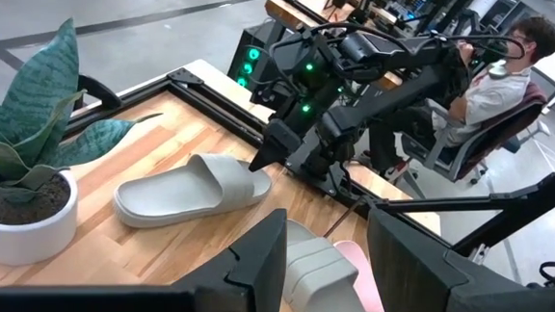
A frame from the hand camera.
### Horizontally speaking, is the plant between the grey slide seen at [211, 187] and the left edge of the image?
yes

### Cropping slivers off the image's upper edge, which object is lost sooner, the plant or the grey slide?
the plant

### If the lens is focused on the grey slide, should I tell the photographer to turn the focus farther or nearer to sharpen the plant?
nearer

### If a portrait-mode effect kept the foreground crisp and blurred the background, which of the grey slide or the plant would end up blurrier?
the grey slide

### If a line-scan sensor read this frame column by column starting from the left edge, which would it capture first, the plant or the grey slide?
the plant

